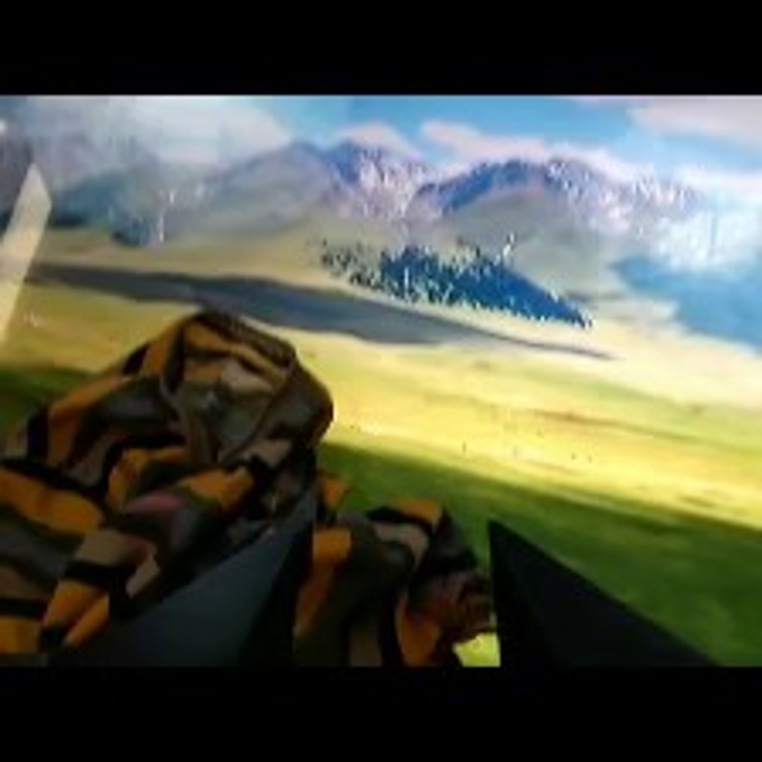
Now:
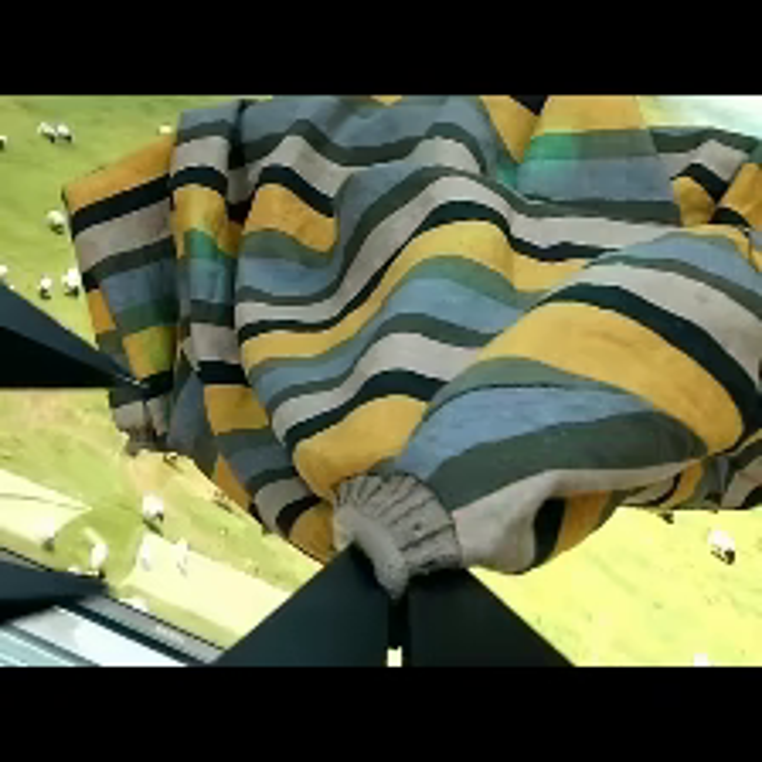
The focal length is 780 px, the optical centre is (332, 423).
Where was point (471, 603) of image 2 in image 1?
on the gripper
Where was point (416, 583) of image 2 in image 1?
on the gripper
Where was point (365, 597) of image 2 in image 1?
on the gripper
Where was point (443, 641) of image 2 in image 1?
on the gripper
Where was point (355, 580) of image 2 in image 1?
on the gripper
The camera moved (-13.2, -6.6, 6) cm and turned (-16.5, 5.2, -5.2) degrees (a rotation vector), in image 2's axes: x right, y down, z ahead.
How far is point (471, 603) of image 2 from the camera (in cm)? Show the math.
In image 1: it moves with the camera, so can't triangulate
Depth by eye ≈ 12.2 cm
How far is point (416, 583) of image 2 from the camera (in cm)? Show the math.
In image 1: it moves with the camera, so can't triangulate
Depth by eye ≈ 13.0 cm
